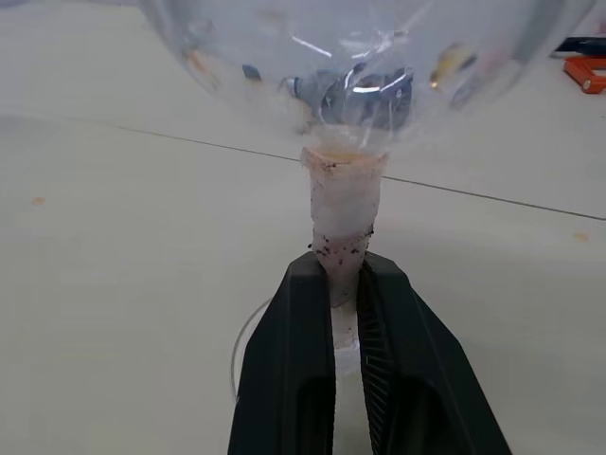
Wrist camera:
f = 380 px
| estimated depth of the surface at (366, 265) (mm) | 85 |
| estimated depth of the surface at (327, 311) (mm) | 71 |
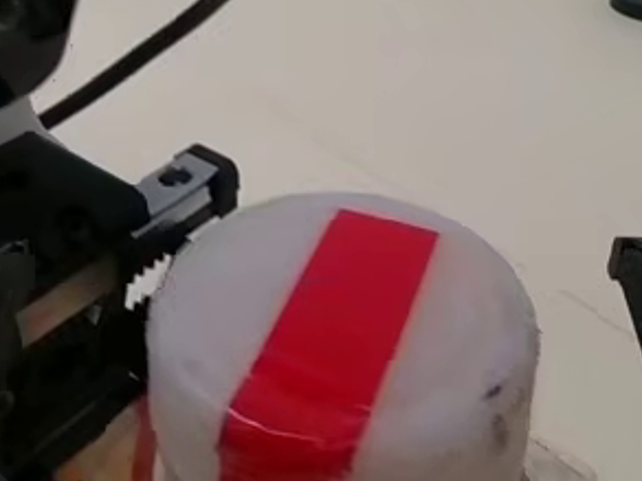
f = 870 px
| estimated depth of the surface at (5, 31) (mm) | 116 |
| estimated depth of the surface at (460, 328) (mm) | 98 |
